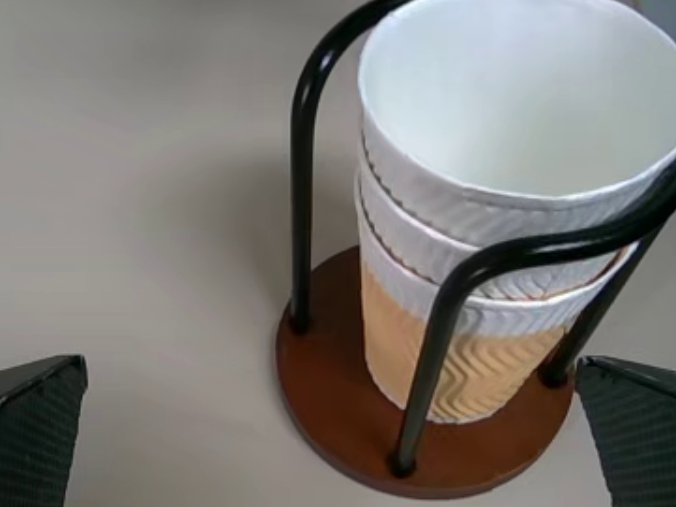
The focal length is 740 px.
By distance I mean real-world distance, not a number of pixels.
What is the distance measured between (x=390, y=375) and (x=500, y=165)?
2.85 inches

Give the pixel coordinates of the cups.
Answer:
(504,191)

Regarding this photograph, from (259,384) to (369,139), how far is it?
0.403 ft

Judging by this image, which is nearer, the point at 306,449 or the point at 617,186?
the point at 617,186

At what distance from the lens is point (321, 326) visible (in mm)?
274

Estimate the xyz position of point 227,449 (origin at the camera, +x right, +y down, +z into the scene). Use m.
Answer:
(-0.038, 0.068, 0.249)

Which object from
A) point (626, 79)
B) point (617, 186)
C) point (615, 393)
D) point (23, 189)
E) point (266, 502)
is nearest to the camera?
point (615, 393)

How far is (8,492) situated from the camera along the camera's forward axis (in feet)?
0.231

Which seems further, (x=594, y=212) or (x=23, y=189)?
(x=23, y=189)

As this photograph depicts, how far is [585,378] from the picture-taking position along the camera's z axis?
10.8cm

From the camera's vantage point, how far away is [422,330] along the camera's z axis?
199 millimetres

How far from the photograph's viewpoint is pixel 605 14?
0.631 ft

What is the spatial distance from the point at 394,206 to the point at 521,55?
0.063m

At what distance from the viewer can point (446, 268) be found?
0.570ft

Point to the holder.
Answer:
[433, 414]

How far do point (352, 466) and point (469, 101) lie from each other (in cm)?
12.0

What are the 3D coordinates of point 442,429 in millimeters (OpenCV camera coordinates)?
(35, 60, 250)

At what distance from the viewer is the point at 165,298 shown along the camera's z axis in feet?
0.938

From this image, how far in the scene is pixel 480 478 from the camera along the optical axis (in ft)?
0.791
